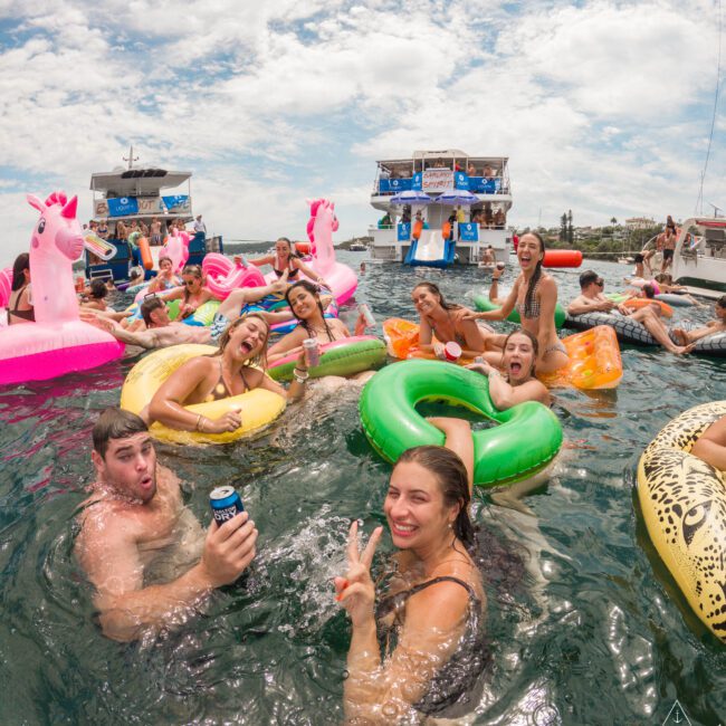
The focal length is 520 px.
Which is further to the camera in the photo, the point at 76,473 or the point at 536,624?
the point at 76,473

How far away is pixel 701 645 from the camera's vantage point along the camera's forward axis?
90.5 inches

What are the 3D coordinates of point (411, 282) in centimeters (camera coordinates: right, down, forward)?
(161, -268, 1711)

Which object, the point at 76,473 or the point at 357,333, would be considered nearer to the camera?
the point at 76,473

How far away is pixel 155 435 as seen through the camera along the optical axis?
3.96 metres

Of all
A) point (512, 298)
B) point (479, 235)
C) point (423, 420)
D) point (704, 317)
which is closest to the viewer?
point (423, 420)

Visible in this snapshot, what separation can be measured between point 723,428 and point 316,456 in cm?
273

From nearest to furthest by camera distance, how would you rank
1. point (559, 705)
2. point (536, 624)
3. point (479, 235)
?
point (559, 705)
point (536, 624)
point (479, 235)

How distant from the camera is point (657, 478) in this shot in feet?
10.0

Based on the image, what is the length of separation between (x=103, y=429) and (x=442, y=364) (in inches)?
106

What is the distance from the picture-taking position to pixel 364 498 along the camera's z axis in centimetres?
344

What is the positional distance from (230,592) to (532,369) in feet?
11.9

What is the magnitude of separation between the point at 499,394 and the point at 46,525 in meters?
3.34

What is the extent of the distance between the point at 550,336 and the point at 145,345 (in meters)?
5.23

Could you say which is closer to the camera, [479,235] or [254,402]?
[254,402]

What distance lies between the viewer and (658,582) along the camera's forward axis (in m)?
2.68

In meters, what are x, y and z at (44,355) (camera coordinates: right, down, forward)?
(-3.76, -0.09, 6.11)

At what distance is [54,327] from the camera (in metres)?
6.28

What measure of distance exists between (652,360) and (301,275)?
6044mm

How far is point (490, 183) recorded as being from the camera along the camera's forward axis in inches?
1069

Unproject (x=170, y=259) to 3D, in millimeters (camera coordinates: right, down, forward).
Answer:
(-4598, -2466, 12344)

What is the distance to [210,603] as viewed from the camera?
7.63ft

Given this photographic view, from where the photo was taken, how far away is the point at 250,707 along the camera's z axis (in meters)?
1.95
